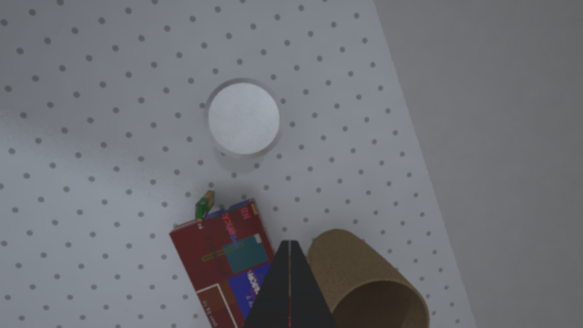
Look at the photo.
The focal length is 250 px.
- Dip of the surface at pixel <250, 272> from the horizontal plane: 0 deg
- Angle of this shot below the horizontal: 80 deg
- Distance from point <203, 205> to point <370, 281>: 16.2 cm
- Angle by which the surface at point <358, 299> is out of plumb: 5 deg
